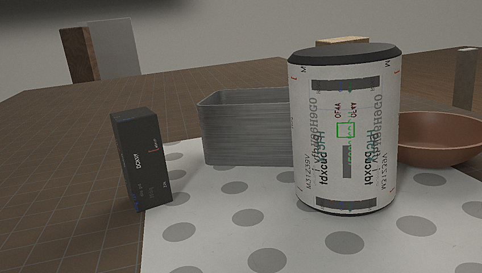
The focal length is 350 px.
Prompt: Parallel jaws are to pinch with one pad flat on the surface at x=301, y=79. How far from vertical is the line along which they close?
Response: 90 degrees

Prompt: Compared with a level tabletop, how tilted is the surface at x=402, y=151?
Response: 60 degrees

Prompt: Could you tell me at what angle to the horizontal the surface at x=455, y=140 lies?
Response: 41 degrees

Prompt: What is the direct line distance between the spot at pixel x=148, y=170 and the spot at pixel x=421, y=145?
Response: 0.251 metres

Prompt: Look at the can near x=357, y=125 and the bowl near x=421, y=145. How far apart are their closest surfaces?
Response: 0.013 metres

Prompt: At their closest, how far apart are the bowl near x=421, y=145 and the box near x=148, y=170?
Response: 0.175 metres

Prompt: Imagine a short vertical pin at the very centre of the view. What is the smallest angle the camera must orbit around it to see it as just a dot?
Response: 71 degrees

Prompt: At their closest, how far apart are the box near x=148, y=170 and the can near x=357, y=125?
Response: 0.099 metres

